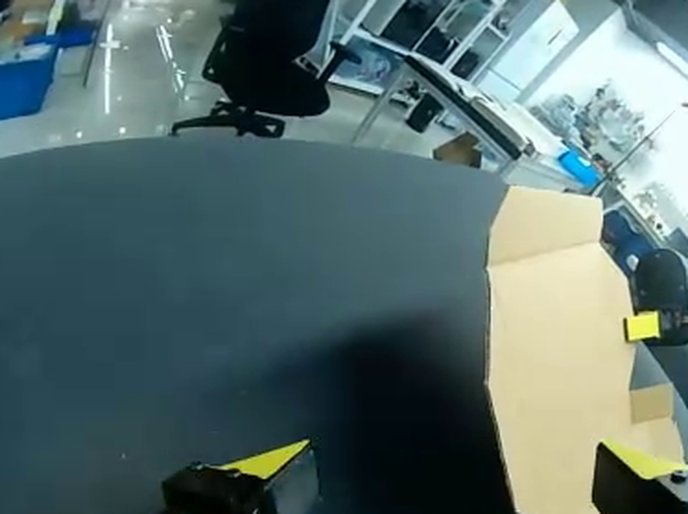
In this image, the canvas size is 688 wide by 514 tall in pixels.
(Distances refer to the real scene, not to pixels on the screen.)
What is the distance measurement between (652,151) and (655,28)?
1594 mm

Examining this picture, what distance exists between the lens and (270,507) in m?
0.074

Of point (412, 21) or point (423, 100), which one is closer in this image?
point (412, 21)

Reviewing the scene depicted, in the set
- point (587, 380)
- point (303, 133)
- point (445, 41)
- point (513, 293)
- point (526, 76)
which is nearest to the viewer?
point (513, 293)

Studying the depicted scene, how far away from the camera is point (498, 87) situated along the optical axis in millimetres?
3648

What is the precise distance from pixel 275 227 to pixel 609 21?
489.5cm

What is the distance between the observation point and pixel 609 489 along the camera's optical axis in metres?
0.072

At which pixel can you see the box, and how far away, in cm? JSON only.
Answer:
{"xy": [557, 338], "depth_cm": 20.0}

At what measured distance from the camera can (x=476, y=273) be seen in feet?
1.461

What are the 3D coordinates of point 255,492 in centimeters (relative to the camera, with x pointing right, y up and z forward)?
(-2.2, -4.8, 7.1)

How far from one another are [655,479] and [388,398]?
0.705 feet

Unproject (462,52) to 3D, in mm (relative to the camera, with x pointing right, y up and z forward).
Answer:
(918, 1894, 3070)

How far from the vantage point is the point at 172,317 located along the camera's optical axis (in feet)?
0.762

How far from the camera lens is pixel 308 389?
0.239 m

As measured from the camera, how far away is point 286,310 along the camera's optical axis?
279mm

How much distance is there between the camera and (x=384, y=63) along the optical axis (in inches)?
114.29

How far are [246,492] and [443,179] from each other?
1.961 feet

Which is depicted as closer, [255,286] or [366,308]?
[255,286]
